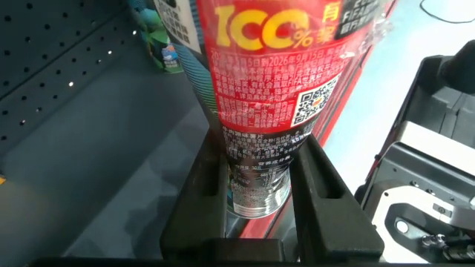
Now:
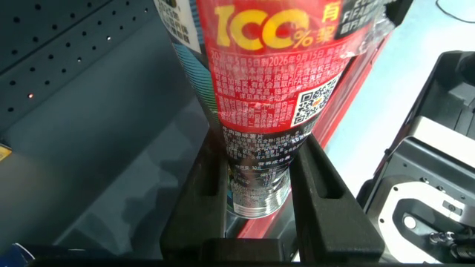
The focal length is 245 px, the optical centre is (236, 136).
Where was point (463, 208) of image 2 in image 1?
[452, 210]
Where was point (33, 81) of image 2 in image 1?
[26, 108]
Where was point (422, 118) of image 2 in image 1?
[408, 123]
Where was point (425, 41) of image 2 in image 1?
[412, 43]
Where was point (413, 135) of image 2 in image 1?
[400, 140]
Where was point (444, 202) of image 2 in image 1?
[434, 204]
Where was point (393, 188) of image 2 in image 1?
[384, 193]
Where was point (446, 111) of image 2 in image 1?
[430, 115]
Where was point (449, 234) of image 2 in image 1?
[440, 237]
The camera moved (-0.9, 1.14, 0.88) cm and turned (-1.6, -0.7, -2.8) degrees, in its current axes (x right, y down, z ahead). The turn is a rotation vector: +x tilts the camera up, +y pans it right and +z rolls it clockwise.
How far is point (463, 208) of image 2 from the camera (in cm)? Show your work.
Match in image 1: (452, 210)
Lens distortion: small
Corrected for the turn = (452, 210) rotated by (1.6, 0.7, 2.8) degrees = (452, 214)
Shift in x = 452 − 463 = -11 px
Pixels from centre = 452 − 236 = 216 px
Depth = (focal length × move right − pixels from centre × move ahead) ÷ shift = (245 × (-0.9) − 216 × 0.88) ÷ (-11) = (-220.5 − 190.08) ÷ (-11) = -410.58 ÷ (-11) = 37.3 cm
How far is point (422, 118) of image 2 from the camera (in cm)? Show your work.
Match in image 1: (408, 123)
Lens distortion: small
Corrected for the turn = (408, 123) rotated by (1.6, 0.7, 2.8) degrees = (413, 125)
Shift in x = 413 − 422 = -9 px, too small to triangulate
Depth by eye ≈ 41.5 cm
